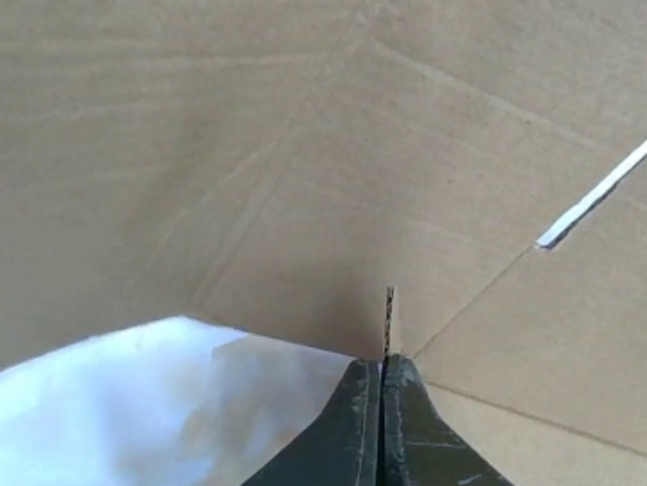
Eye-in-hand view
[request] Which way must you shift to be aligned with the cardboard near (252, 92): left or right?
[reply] Left.
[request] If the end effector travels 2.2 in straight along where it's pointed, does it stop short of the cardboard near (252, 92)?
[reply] No.
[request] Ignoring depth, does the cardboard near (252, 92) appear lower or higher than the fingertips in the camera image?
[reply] Higher.
